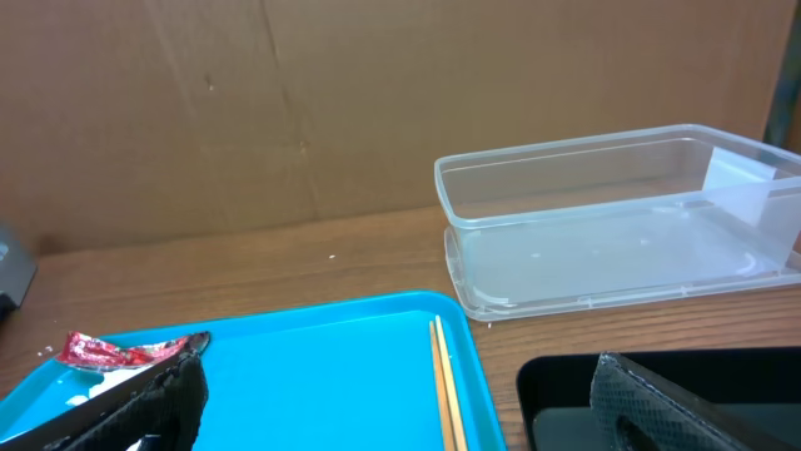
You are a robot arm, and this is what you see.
Would the red shiny wrapper located at (90, 355) have to move rightward in the picture to reach its centre?
Yes.
Which direction, left or right, do you sweep the red shiny wrapper located at (90, 355) to get it farther from the gripper, as the camera sees it?
Left.
